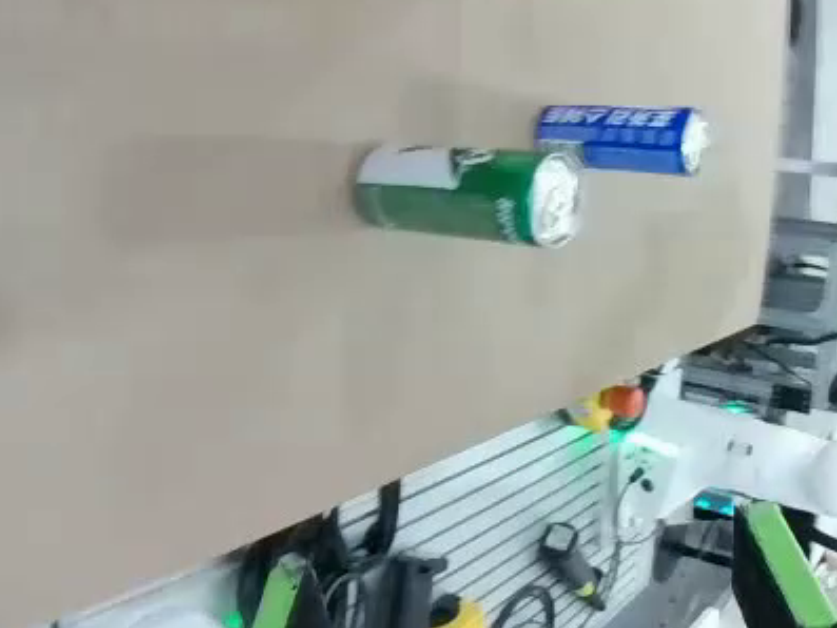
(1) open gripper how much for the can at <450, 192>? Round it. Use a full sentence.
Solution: The breadth of the can at <450, 192> is about 5 cm.
